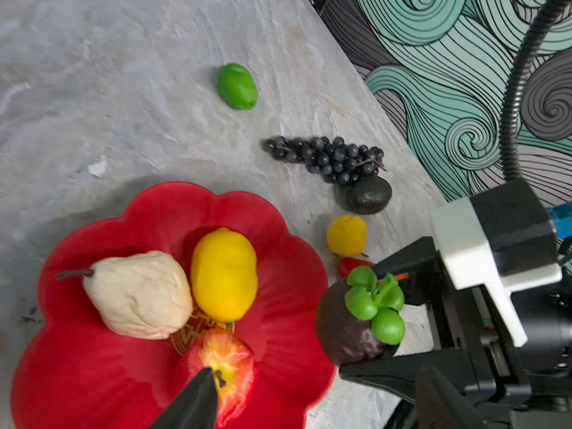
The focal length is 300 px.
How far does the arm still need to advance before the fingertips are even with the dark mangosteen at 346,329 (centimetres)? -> around 7.5 cm
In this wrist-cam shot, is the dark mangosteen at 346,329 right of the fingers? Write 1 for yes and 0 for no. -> 1
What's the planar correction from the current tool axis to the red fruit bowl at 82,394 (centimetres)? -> left: 16.8 cm / down: 12.2 cm
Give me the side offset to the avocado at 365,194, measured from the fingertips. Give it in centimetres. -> right: 7.8 cm
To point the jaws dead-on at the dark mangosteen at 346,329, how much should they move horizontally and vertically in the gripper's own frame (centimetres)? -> right: 2.1 cm / down: 6.2 cm
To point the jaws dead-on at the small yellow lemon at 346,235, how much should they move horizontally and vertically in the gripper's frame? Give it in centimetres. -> right: 4.3 cm / down: 12.0 cm
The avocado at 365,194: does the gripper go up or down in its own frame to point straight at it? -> down
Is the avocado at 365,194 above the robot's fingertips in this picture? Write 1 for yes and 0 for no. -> 1
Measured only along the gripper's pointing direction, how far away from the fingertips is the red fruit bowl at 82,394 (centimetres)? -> around 7.7 cm
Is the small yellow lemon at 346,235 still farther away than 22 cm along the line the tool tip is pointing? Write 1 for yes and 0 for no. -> 1
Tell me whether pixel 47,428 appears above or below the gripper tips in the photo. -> below
